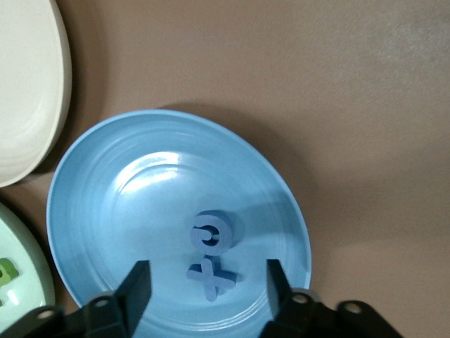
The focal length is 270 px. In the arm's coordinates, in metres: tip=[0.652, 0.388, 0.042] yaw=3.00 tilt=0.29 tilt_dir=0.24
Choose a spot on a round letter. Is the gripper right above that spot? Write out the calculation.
Round letter: pixel (210, 231)
Spot straight below the gripper: (222, 245)
Gap right in the picture ≈ -0.008 m
Gap up in the picture ≈ 0.010 m
Picture right, in the arm's axes = (cos(yaw), sin(yaw)) = (cos(3.00), sin(3.00)) = (-0.990, 0.141)
Picture up, in the arm's axes = (-sin(yaw), cos(yaw)) = (-0.141, -0.990)
Move = gap right × picture right + gap up × picture up = -0.008 × (-0.990, 0.141) + 0.010 × (-0.141, -0.990) = (0.007, -0.011) m
Target = tip + move = (0.652, 0.388) + (0.007, -0.011) = (0.659, 0.377) m
Length of the move = √(0.007² + (-0.011)²) = 0.013 m
Lined up (within 0.02 m)? 0.013 < 0.02, so yes
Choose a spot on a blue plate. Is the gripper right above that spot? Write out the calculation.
Blue plate: pixel (126, 212)
Spot straight below the gripper: (222, 245)
Gap right in the picture ≈ -0.082 m
Gap up in the picture ≈ 0.015 m
Picture right, in the arm's axes = (cos(yaw), sin(yaw)) = (cos(3.00), sin(3.00)) = (-0.990, 0.141)
Picture up, in the arm's axes = (-sin(yaw), cos(yaw)) = (-0.141, -0.990)
Move = gap right × picture right + gap up × picture up = -0.082 × (-0.990, 0.141) + 0.015 × (-0.141, -0.990) = (0.079, -0.026) m
Target = tip + move = (0.652, 0.388) + (0.079, -0.026) = (0.731, 0.362) m
Length of the move = √(0.079² + (-0.026)²) = 0.083 m
Lined up (within 0.02 m)? 0.083 ≥ 0.02, so no
